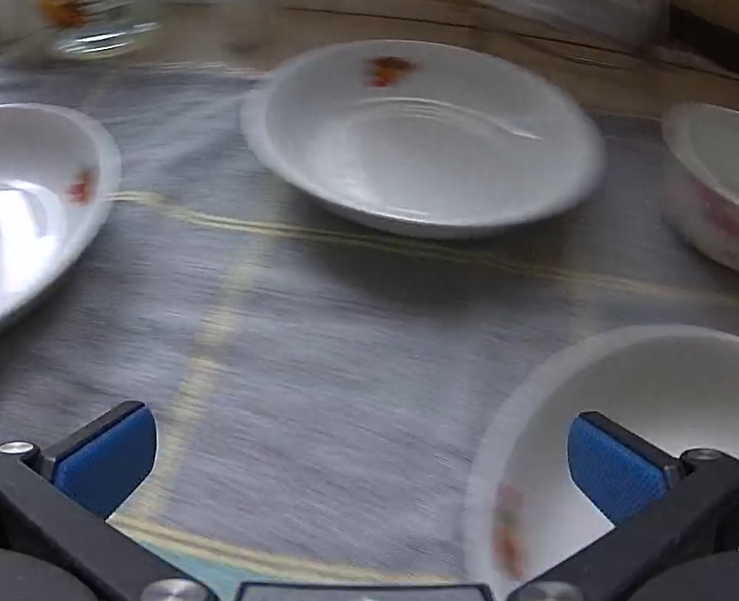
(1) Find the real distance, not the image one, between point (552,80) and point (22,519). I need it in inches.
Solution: 17.6
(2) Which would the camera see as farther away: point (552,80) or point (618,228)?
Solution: point (552,80)
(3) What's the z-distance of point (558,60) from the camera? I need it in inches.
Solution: 18.0
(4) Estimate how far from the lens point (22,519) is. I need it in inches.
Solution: 2.8
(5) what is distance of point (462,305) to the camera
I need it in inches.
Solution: 11.0
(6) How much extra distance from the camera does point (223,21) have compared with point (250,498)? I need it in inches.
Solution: 8.7
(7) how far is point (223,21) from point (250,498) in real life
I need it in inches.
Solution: 14.1
